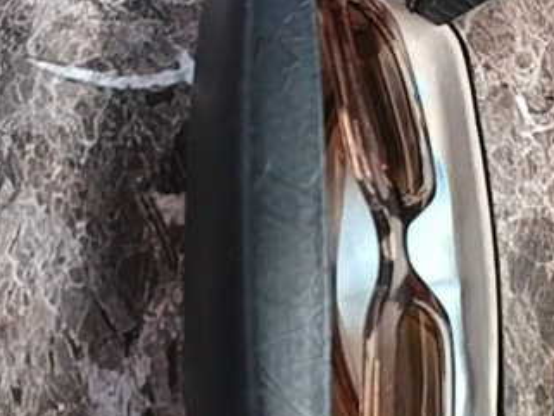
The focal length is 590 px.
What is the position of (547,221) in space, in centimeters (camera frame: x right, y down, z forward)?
(8.8, 0.5, 18.0)

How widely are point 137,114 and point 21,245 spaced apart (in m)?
0.049

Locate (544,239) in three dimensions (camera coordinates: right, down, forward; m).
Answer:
(0.086, 0.010, 0.178)

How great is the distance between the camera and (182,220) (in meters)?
0.157

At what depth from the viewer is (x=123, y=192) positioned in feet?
0.513

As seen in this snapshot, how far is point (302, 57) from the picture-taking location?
88 mm

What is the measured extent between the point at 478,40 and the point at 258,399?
0.160 meters

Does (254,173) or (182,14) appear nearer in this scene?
(254,173)

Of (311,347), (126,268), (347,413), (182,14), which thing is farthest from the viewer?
(182,14)

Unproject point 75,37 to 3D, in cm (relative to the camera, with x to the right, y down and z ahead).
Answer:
(-6.0, -5.1, 16.4)

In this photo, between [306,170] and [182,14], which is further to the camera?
[182,14]

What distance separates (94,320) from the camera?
14.7cm

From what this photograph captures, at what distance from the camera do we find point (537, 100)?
190 mm

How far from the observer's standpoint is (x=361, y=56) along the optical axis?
13.7 centimetres

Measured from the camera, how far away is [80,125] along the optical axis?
15.9 centimetres

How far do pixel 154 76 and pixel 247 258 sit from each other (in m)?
0.103

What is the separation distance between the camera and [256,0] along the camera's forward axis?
9.0 cm

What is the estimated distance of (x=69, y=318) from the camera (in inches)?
5.75

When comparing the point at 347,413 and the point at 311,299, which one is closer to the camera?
the point at 311,299

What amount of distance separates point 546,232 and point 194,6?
0.133 metres

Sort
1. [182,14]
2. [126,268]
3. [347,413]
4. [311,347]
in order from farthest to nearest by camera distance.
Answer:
[182,14] > [126,268] > [347,413] > [311,347]

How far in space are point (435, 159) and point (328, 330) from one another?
0.075 metres

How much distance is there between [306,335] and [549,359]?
12.6 centimetres
